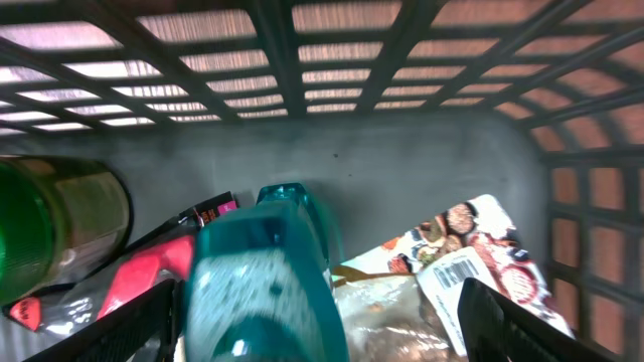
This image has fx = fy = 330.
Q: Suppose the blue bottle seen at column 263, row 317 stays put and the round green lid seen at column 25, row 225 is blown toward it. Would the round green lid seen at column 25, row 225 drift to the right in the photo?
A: yes
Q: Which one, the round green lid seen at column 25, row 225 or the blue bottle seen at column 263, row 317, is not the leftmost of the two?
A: the blue bottle
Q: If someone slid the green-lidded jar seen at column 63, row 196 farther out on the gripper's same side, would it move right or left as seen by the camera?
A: left
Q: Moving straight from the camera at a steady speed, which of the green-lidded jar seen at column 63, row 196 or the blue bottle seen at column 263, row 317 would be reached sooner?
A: the blue bottle
